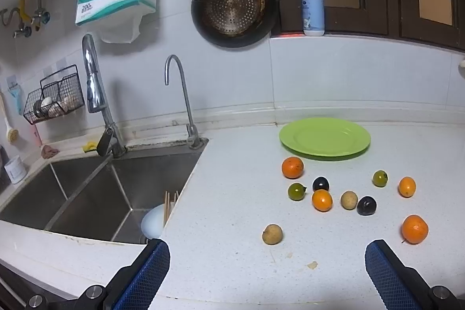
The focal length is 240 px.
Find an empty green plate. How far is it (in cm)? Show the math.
Location: (324, 137)
Endpoints: (278, 138), (370, 138)
Size in pixels = 370 - 278 = 92 px
Actual size ≈ 21.5 cm
Distance from the camera = focal length * actual size / size in pixels = 240 * 21.5 / 92 = 56.1 cm
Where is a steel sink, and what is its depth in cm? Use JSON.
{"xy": [84, 193], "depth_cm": 51.7}
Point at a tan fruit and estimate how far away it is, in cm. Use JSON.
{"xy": [272, 233], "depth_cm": 30.8}
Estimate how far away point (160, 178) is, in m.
0.655
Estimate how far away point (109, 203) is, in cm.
61.8
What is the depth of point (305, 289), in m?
0.253
